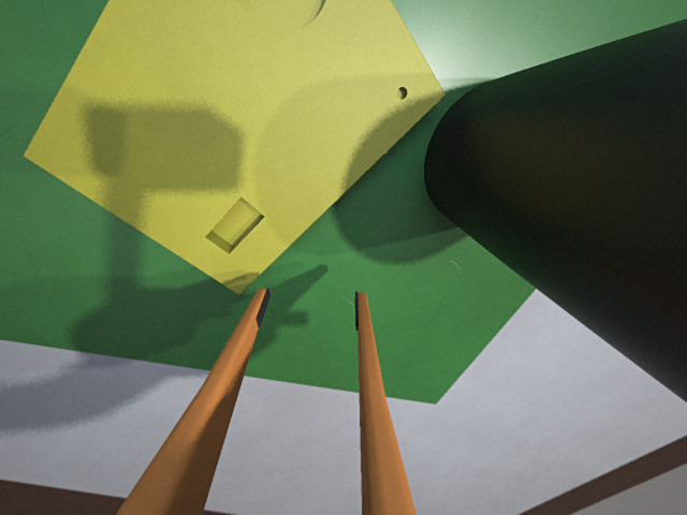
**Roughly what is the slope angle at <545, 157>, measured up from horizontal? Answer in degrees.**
89°

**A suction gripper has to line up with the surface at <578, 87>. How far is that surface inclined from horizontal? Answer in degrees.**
88°

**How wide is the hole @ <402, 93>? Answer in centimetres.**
0.5 centimetres

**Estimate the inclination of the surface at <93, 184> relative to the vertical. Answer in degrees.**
90°

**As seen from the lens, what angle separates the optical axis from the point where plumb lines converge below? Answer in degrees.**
29°

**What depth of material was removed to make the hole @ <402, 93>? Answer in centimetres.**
0.4 centimetres

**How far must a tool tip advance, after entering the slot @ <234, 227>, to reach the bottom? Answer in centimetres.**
1.0 centimetres

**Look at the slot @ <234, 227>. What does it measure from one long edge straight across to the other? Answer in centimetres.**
1.5 centimetres

